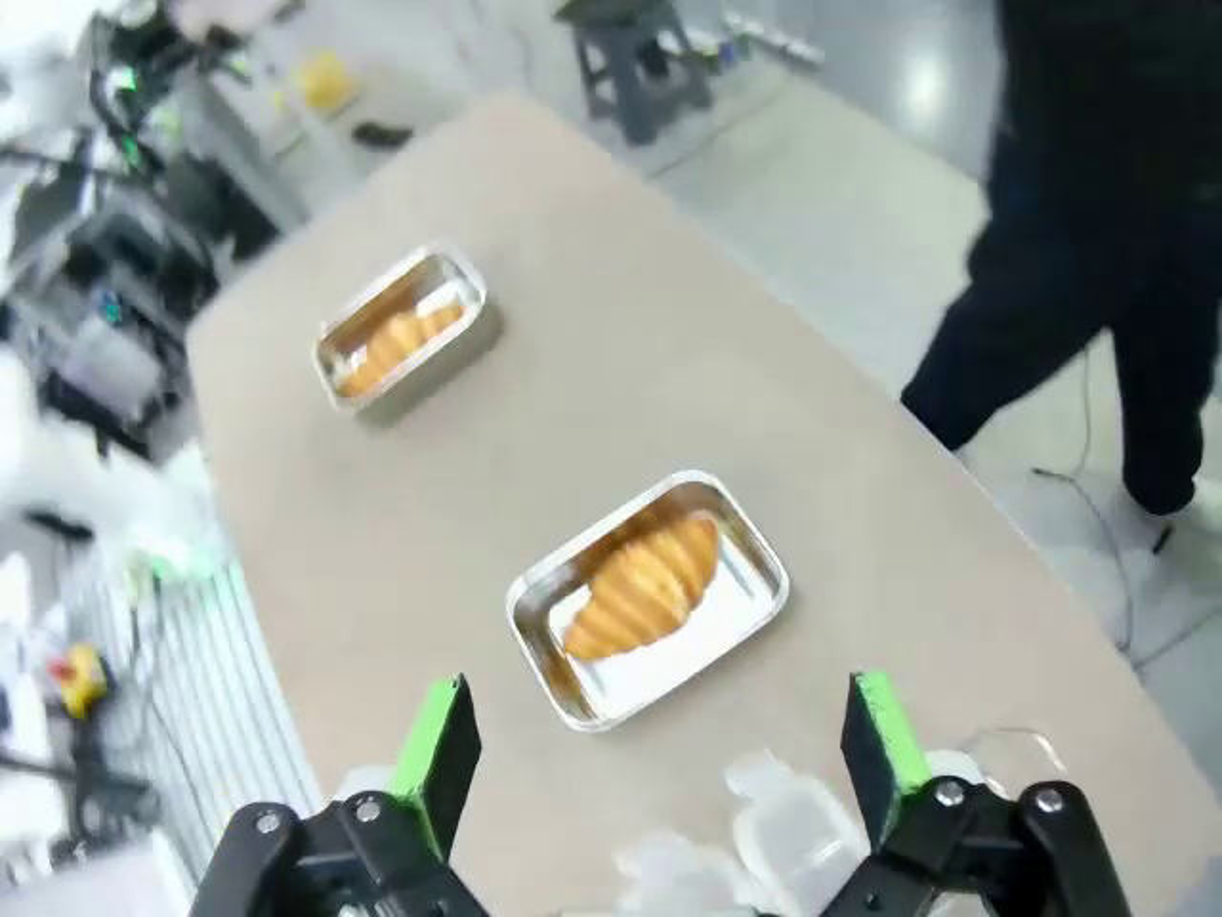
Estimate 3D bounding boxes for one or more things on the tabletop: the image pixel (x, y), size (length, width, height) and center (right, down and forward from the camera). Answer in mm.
- silver metal tray: [751, 583]; [197, 121, 50]; [26, 106, 500] mm

